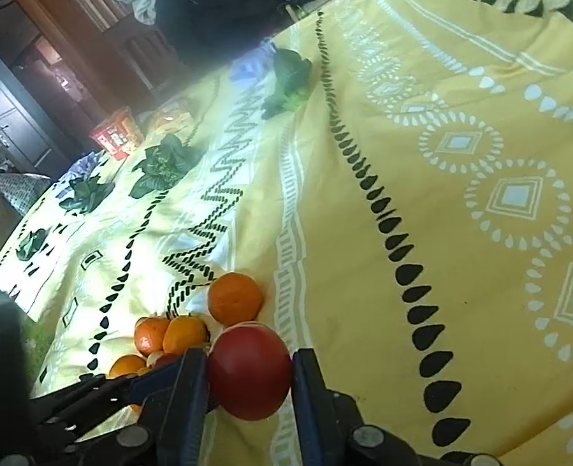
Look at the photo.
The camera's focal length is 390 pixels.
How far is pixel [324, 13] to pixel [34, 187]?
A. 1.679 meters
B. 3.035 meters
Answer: A. 1.679 meters
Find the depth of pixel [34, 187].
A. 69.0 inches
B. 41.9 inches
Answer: A. 69.0 inches
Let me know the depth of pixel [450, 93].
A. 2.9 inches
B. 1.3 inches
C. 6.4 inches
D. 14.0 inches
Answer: D. 14.0 inches
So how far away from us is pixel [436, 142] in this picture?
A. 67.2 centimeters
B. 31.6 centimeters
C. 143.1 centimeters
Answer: B. 31.6 centimeters
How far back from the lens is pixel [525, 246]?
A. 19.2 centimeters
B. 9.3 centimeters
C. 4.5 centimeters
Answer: A. 19.2 centimeters
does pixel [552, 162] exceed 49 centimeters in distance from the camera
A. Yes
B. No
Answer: B. No
